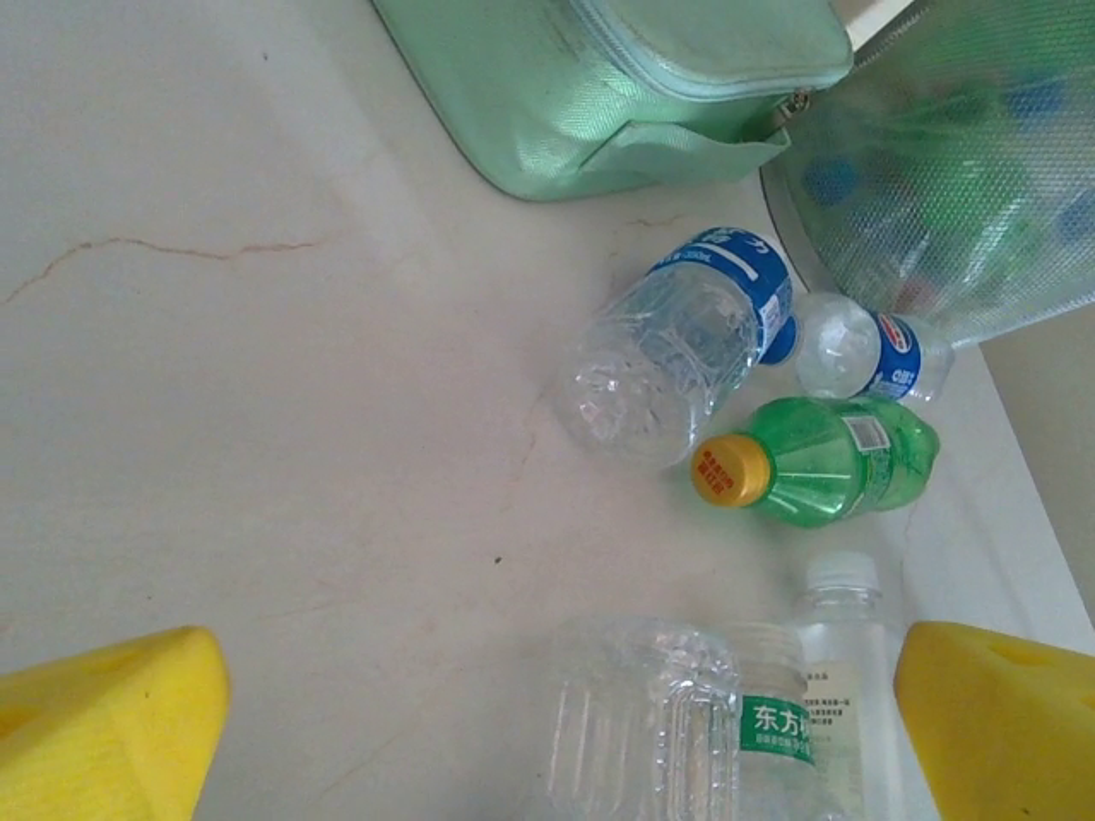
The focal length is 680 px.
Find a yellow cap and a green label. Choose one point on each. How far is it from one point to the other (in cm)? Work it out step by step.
Yellow cap: pixel (731, 469), depth ≈ 27.1 cm
Green label: pixel (774, 726), depth ≈ 23.3 cm
Gap across the image ≈ 8.7 cm
Depth gap = 27.1 - 23.3 = 3.8 cm
Straight-line distance = √(gap across the image² + depth gap²) = √(8.7² + 3.8²) = 9.5 cm
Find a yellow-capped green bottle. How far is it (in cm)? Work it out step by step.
Pixel: (815, 462)
Edge pixels: (815, 399), (815, 525)
Size in the image = 525 - 399 = 126 px
Real size ≈ 5.7 cm
Distance from the camera = focal length × real size / size in the image = 680 × 5.7 / 126 = 30.8 cm
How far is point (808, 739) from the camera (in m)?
0.236
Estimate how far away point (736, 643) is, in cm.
26.0
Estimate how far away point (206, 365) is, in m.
0.198
